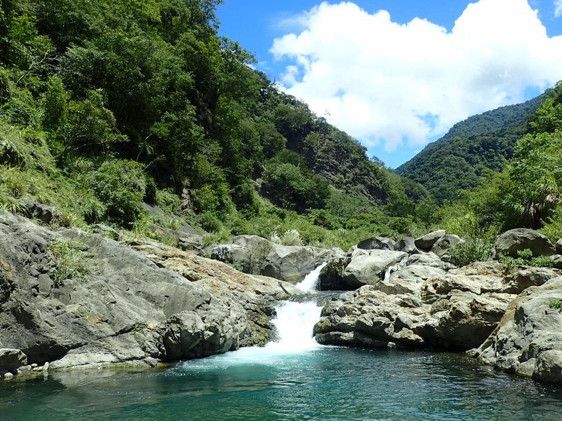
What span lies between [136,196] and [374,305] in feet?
39.7

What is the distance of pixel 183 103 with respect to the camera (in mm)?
30368

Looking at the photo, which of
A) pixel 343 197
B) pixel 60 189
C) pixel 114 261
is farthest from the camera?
pixel 343 197

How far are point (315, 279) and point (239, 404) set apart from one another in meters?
16.8

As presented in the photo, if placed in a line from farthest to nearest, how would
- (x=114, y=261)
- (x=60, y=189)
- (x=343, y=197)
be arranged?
(x=343, y=197) > (x=60, y=189) > (x=114, y=261)

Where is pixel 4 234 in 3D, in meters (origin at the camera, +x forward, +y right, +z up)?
(9.97, -6.21, -0.54)

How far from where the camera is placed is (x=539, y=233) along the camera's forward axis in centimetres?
1575

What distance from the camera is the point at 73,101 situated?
22003 millimetres

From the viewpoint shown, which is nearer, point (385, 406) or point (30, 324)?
point (385, 406)

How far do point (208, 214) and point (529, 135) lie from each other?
73.9 feet

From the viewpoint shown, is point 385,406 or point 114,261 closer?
point 385,406

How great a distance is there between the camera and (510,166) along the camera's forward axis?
23.7 metres

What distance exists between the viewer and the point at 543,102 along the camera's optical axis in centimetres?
4037

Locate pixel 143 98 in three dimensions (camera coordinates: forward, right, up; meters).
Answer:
(25.74, -8.11, 6.66)

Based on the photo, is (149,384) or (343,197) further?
(343,197)

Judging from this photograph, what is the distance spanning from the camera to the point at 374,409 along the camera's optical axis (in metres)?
7.15

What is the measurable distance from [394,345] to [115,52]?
864 inches

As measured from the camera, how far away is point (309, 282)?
24328 mm

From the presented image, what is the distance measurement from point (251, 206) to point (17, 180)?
26.6m

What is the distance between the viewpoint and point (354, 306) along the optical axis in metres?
14.8

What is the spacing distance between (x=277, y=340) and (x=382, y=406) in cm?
820

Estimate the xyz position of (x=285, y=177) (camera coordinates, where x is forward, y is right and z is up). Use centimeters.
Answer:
(5719, 67, 442)

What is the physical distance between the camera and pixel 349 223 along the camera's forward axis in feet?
183
